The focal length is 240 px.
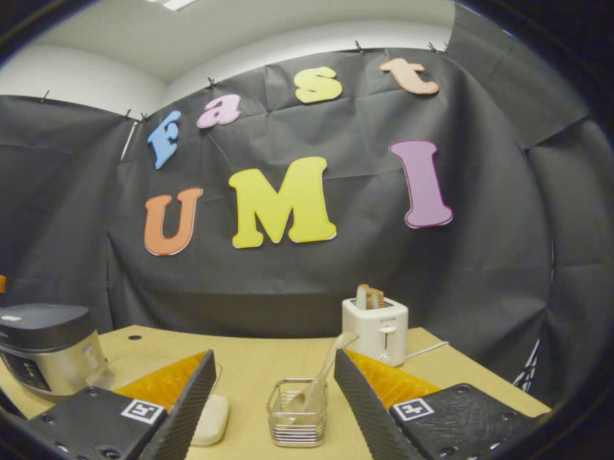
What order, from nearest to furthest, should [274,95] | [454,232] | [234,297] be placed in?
[454,232]
[234,297]
[274,95]

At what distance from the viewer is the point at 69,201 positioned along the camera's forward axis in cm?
78.5

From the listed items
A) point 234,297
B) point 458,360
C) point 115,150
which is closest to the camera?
point 458,360

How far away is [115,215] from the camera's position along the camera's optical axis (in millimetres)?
1010

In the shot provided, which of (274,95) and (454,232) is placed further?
(274,95)

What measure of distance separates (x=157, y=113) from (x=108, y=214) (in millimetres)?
775

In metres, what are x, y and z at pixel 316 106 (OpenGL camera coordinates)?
(0.055, 0.554, -0.845)

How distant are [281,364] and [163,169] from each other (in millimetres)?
1099

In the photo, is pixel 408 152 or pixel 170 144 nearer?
pixel 408 152

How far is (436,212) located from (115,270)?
1400 millimetres

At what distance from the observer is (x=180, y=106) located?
1.100m

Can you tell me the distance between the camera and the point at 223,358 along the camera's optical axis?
55.3cm

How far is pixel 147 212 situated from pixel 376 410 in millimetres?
1224

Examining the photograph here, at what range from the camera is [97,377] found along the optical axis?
23.0 centimetres

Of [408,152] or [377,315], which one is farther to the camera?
[408,152]

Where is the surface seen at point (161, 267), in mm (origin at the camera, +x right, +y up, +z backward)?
(-605, -163, -875)

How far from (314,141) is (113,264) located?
1142mm

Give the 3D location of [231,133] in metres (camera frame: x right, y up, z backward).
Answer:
(-0.298, 0.479, -0.933)

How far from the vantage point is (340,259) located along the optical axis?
28.28 inches

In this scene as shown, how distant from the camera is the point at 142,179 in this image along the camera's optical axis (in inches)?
41.19

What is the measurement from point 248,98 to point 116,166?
0.882 metres

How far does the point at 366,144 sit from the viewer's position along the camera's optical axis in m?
0.762

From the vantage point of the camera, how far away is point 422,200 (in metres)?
0.682
